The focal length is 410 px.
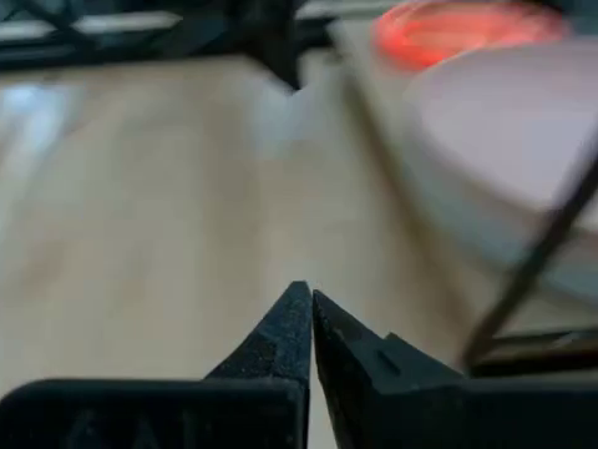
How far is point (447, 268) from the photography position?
21.3 cm

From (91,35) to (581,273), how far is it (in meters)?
0.558

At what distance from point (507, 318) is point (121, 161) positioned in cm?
31.4

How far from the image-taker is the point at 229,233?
285 millimetres

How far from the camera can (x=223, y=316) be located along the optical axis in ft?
0.778

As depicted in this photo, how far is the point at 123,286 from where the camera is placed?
0.251 meters

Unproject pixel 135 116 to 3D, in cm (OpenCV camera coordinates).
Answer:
(-16.9, -11.1, 40.3)

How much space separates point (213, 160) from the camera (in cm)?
34.8

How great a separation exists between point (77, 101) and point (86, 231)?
221 mm

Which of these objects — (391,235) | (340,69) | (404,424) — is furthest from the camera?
(340,69)

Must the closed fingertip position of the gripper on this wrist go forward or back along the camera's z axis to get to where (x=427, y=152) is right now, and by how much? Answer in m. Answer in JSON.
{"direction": "forward", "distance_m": 0.095}

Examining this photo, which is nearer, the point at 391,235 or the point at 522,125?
the point at 522,125

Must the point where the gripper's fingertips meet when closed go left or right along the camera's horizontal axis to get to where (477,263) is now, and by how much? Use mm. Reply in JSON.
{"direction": "right", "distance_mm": 87}

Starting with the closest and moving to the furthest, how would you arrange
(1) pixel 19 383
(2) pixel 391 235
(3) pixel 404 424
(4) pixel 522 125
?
1. (3) pixel 404 424
2. (1) pixel 19 383
3. (4) pixel 522 125
4. (2) pixel 391 235

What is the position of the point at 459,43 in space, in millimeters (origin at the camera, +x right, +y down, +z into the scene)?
(151, -172, 396)

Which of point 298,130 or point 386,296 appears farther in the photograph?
point 298,130

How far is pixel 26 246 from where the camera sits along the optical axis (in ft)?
0.898

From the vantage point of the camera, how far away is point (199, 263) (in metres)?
0.266

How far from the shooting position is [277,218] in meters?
0.298

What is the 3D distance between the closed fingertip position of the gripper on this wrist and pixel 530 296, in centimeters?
13.7

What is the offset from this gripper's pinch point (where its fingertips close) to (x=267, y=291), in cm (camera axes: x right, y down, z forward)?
(-2.1, 2.2, 14.2)

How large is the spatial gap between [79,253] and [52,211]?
0.059m

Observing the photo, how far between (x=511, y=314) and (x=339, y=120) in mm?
264

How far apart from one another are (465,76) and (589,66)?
74 millimetres

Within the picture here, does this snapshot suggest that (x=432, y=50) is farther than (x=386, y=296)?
Yes

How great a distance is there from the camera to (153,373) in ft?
0.690

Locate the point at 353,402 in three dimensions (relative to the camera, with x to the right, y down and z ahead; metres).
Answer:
(0.009, 0.030, 0.068)
